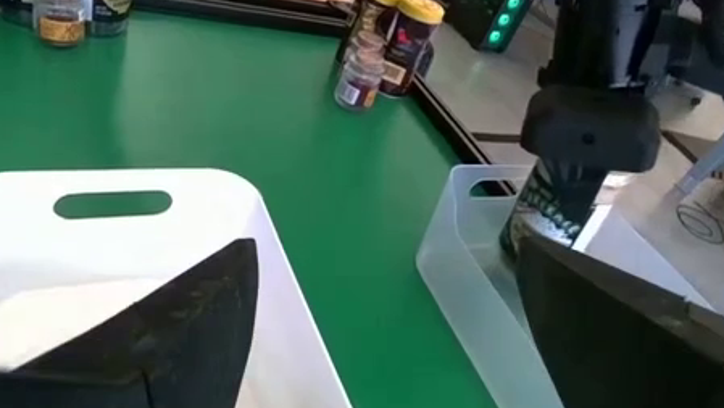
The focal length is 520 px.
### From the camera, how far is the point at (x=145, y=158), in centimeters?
38.3 cm

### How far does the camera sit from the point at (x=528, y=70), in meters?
3.403 m

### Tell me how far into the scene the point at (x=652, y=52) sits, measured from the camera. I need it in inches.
11.5 in

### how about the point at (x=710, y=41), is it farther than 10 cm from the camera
Yes

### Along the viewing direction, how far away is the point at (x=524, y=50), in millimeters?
3656 mm

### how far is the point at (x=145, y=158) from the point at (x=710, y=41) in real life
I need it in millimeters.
364 mm

